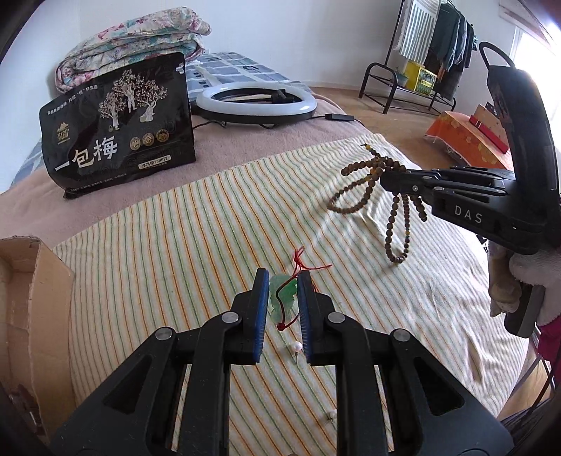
Input: Work out how much farther pixel (x=146, y=156) lies from the camera than the small pearl pin at (x=297, y=348) does. Answer in cm.
Output: 8.6 centimeters
Input: For pixel (x=423, y=189) and pixel (x=297, y=179), which is farther from the camera?
Output: pixel (x=297, y=179)
Input: Which is more close to camera, pixel (x=333, y=357) or the black snack bag at (x=119, y=123)?
Output: pixel (x=333, y=357)
Input: Next, the distance between the small pearl pin at (x=297, y=348) and the striped cloth at (x=210, y=218). Answer in cm.
Output: 14.8 centimeters
Input: Which is at a greater distance from the camera, the striped cloth at (x=210, y=218) or pixel (x=259, y=68)?
Output: pixel (x=259, y=68)
Input: Tell me by how much pixel (x=263, y=91) is farther from the camera than pixel (x=336, y=250). Answer in cm.
Output: 25.3 centimeters
Input: Length of the straight line joining pixel (x=423, y=189) and the black snack bag at (x=119, y=123)? Answer in cm.
Output: 33.0 centimeters
